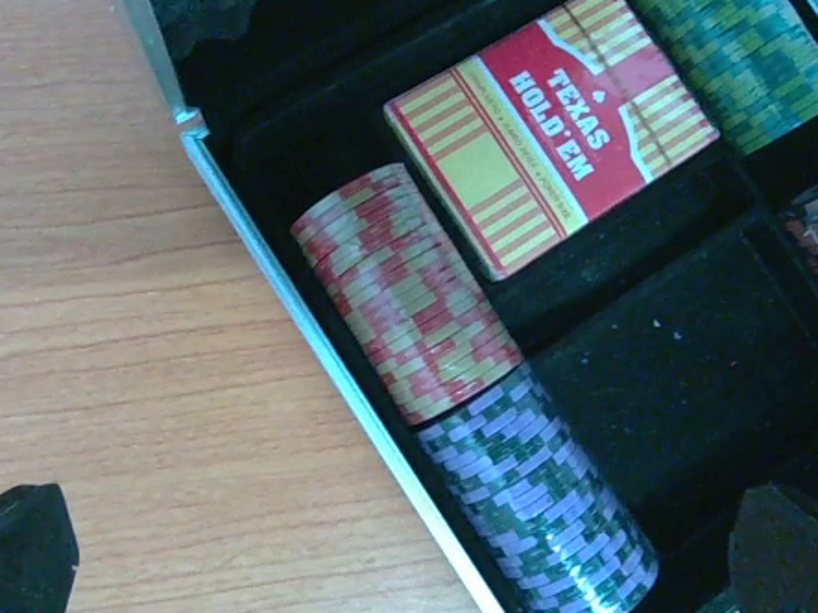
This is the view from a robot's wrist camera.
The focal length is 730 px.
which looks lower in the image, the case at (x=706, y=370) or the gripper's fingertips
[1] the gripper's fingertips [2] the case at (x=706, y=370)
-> 1
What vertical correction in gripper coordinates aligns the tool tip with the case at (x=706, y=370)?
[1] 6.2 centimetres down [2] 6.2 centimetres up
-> 1
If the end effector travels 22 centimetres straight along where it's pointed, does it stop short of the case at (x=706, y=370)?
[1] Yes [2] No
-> 2
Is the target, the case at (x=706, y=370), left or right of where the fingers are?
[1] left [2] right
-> 2
